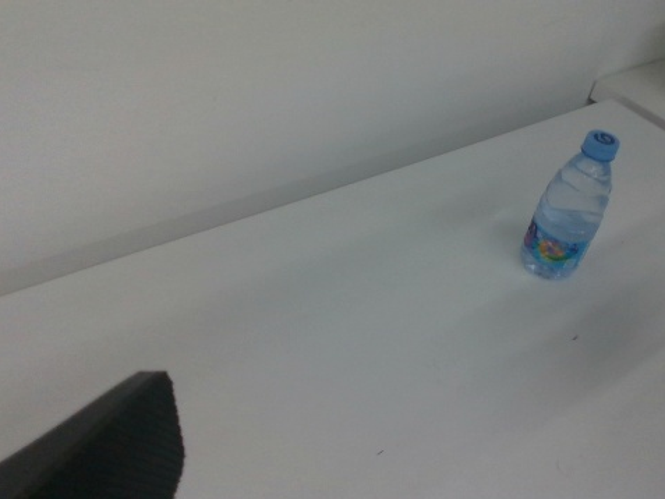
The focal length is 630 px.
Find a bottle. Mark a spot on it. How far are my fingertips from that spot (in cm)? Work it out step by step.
Where the fingertips would meet: pixel (420, 415), depth ≈ 11.9 cm
Bottle: pixel (568, 218), depth ≈ 61.4 cm
Forward = object depth - fingertip depth = 61.4 - 11.9 = 49.5 cm
Right of the fingertips ≈ 16.0 cm
Down from the fingertips ≈ -6.3 cm
Total distance = sqrt(forward^2 + right^2 + down^2) = sqrt(49.5^2 + 16.0^2 + (-6.3)^2) = 52.4 cm
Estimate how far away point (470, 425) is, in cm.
53.2
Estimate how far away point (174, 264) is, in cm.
62.8
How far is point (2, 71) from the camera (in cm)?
49.9
